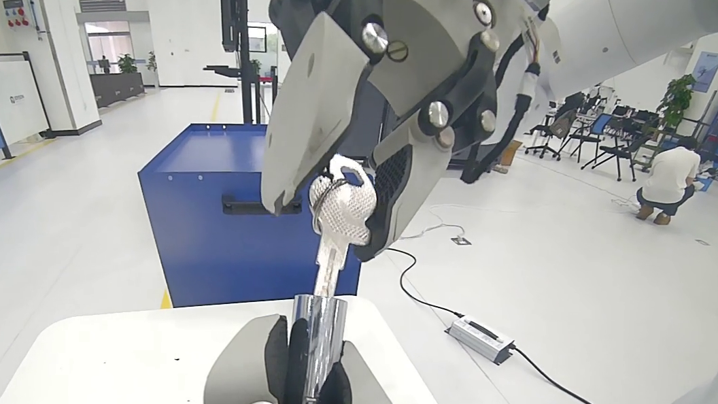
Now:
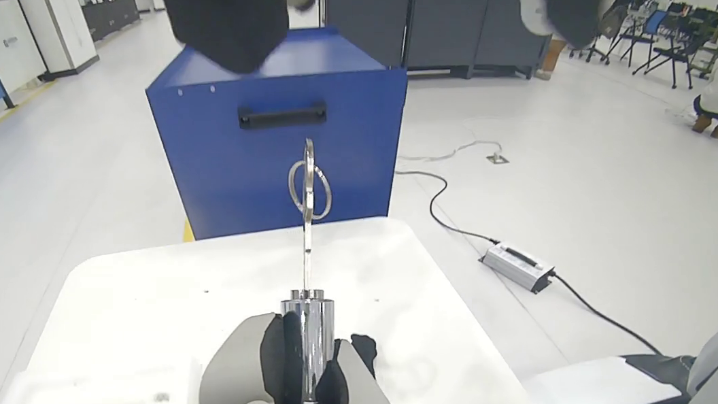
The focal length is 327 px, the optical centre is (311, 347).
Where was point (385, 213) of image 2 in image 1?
[353, 292]
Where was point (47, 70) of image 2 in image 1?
[50, 128]
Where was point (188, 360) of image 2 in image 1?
out of view
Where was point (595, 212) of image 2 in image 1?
[550, 291]
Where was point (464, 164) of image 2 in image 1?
[431, 244]
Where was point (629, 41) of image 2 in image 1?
[578, 141]
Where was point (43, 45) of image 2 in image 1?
[49, 105]
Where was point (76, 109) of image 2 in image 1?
[73, 167]
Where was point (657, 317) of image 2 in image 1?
[612, 389]
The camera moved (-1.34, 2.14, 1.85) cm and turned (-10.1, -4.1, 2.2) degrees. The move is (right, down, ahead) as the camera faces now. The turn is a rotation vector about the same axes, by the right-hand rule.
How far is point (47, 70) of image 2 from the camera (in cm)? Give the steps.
Match in image 1: (50, 128)
Lens distortion: too large to triangulate
Estimated depth ≈ 439.9 cm
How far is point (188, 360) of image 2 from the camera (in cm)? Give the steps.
Match in image 1: out of view, so can't triangulate
Estimated depth ≈ 36.3 cm
